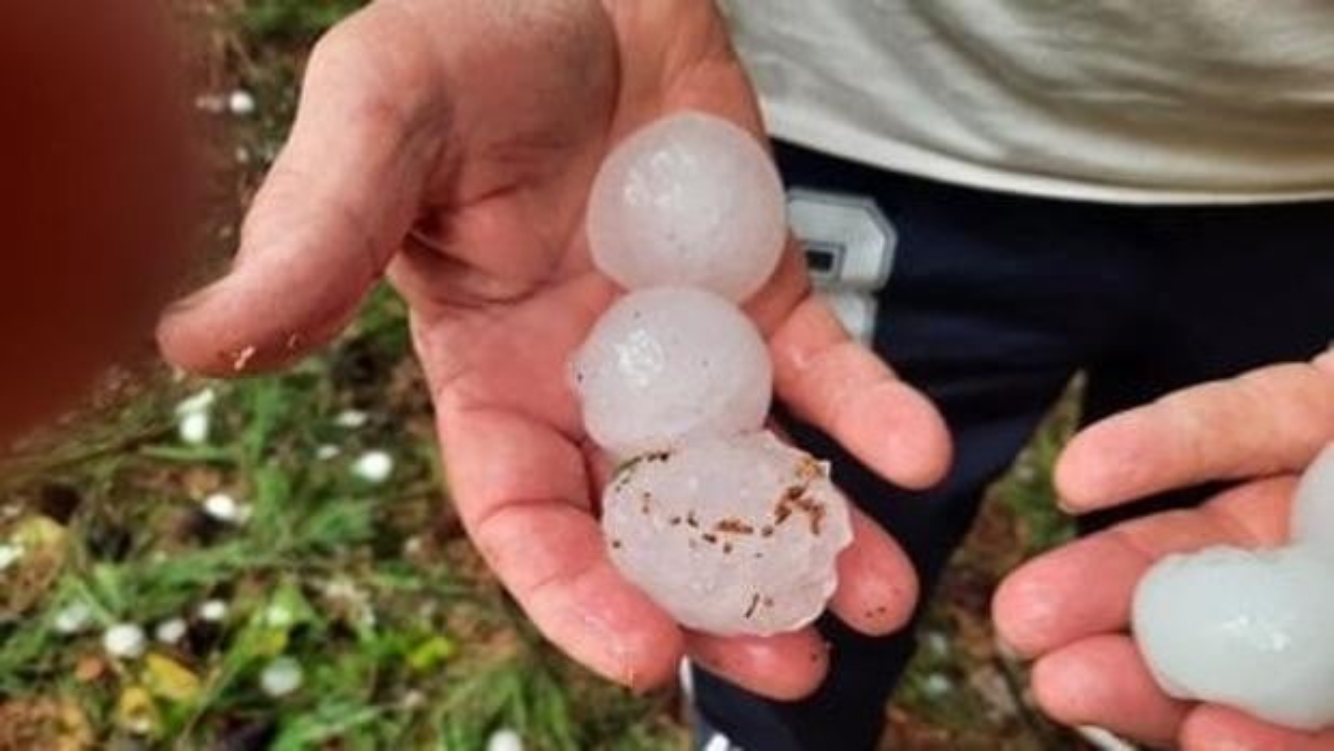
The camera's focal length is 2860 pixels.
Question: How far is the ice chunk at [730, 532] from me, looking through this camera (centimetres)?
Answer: 54.9

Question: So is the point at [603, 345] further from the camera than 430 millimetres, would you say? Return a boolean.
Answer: true

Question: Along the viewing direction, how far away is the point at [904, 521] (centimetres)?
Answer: 68.0

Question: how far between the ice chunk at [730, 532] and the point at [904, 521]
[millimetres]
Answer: 139

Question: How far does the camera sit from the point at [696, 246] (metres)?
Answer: 0.596

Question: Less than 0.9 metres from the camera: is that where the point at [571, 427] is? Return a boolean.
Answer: true

